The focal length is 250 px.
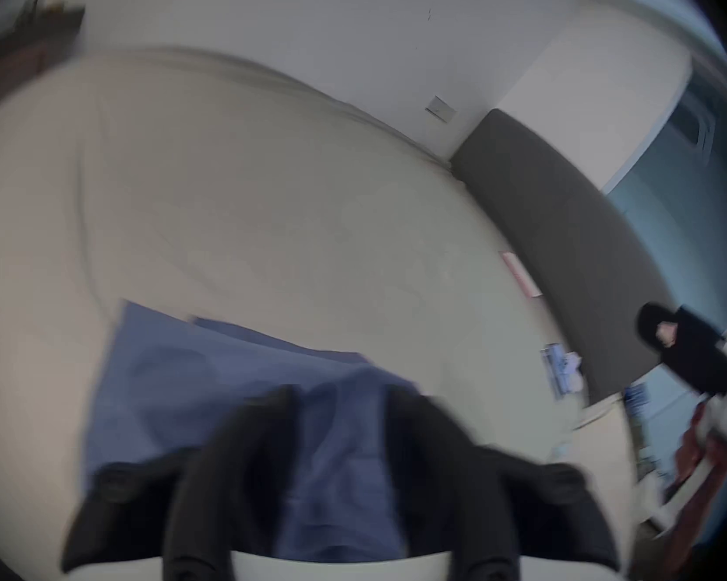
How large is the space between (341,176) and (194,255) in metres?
0.35

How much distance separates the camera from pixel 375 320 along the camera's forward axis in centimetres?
30.1

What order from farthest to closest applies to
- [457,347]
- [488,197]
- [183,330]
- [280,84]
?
[488,197], [280,84], [457,347], [183,330]

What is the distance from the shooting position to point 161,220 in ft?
0.65

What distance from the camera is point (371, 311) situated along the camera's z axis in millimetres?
303

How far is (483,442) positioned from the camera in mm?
287

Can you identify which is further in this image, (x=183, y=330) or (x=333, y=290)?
(x=333, y=290)

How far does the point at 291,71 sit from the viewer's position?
2.625ft

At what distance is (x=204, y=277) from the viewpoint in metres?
0.20

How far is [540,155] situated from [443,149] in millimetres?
629

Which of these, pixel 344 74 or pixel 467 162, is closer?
pixel 344 74

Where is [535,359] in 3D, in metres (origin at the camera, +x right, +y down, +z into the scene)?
(0.451, 0.183, 0.538)

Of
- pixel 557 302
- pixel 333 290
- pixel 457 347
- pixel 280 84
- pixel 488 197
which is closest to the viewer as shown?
pixel 333 290

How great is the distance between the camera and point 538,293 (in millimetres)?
861

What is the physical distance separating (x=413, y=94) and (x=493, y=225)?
79.3 cm

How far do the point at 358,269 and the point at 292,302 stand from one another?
0.380 feet

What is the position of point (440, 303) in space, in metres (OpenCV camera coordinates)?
(0.129, 0.022, 0.405)

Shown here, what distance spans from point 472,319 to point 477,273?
19.8 centimetres

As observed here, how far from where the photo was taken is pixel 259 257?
252 mm

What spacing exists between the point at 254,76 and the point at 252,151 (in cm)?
60.6

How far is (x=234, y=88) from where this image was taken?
467mm

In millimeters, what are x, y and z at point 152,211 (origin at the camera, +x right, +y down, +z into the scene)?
(-227, -85, 194)

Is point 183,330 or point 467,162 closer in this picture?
point 183,330
